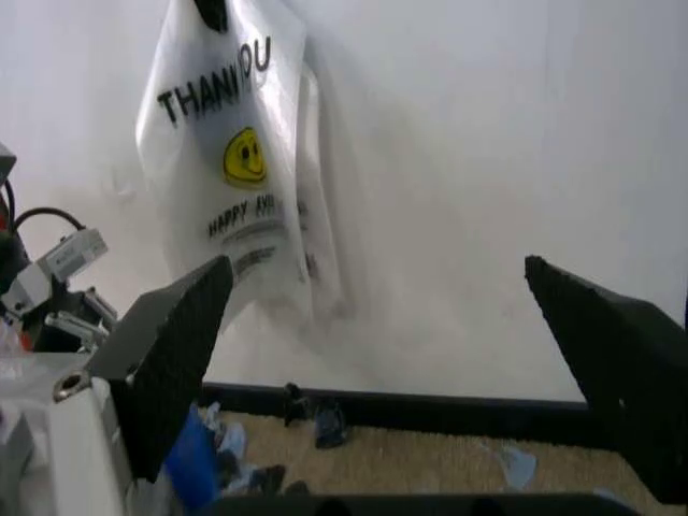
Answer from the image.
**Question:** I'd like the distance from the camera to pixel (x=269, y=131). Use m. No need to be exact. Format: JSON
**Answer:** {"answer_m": 0.41}

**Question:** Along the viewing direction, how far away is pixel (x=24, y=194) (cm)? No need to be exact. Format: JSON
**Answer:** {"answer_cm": 83}

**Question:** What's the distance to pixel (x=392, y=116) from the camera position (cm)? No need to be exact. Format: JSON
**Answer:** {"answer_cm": 44}

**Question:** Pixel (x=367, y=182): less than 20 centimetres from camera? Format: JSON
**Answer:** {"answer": false}

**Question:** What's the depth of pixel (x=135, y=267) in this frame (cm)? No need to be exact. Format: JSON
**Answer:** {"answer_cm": 74}

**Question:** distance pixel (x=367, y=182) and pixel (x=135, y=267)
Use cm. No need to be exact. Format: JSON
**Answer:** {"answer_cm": 55}

